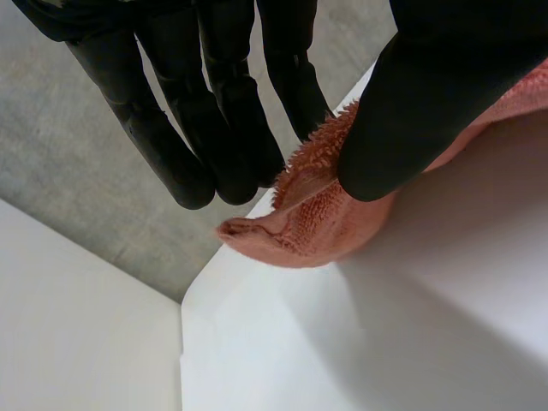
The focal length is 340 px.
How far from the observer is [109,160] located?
56.1 cm

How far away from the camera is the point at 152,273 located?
25.71 inches

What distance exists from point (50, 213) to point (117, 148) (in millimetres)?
157

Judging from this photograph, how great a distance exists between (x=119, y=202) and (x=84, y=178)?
0.221 ft

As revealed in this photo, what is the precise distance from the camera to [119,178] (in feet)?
1.886

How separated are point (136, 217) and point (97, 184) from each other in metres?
0.087

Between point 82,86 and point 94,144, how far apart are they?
0.295ft

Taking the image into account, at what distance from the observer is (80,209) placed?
570 mm

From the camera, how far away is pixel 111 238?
603 mm

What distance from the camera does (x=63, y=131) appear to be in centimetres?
52.6

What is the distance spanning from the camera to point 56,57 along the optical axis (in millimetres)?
489

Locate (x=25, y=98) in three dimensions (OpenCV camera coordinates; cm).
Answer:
(-37.2, -16.3, 49.7)

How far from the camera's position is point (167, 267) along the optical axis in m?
0.660

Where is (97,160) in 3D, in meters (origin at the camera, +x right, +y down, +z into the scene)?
(-0.295, -0.080, 0.555)

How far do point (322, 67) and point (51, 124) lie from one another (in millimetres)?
471

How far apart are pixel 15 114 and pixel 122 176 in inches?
6.77

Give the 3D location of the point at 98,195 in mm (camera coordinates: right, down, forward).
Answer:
(-303, -22, 574)

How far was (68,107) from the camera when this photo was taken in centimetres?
51.7
